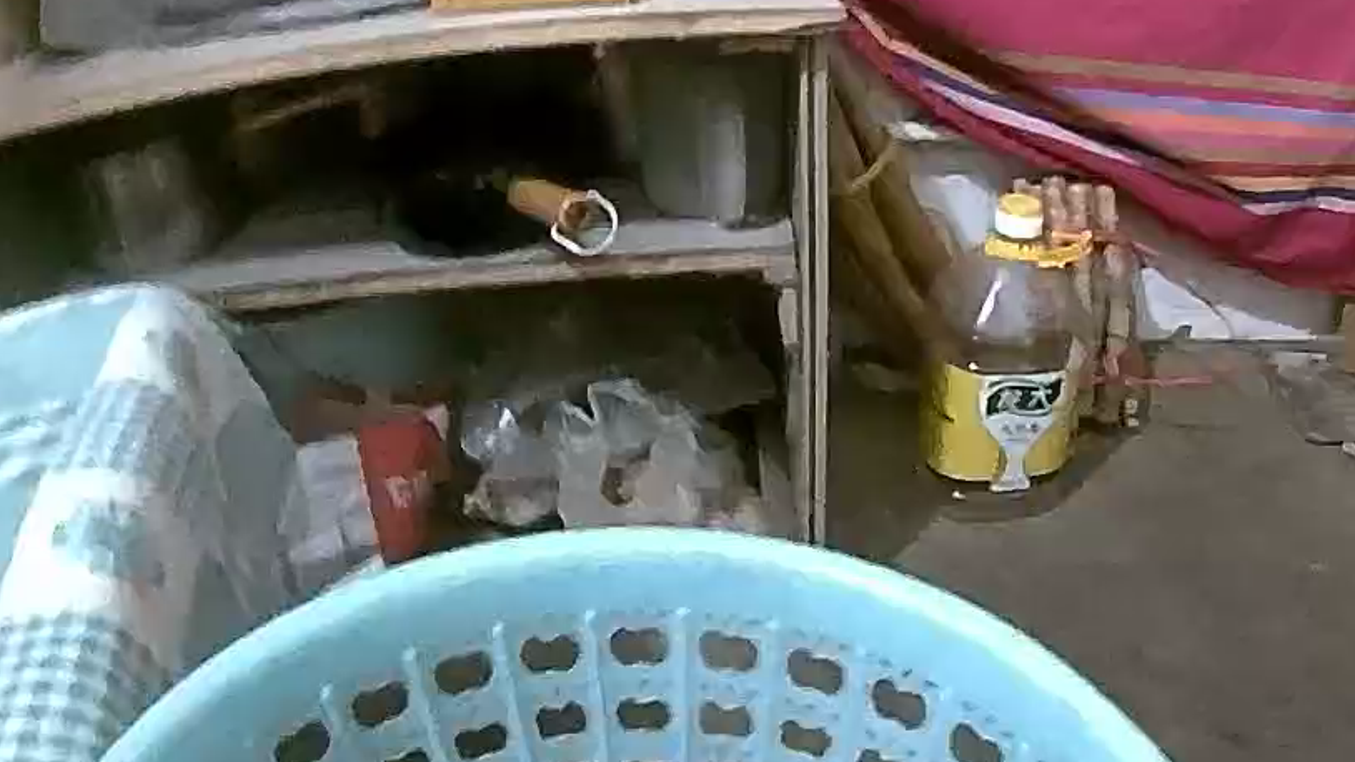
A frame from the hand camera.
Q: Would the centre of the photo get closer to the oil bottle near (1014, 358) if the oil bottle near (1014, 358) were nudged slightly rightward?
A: no
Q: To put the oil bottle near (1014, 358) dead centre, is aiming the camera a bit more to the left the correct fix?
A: no
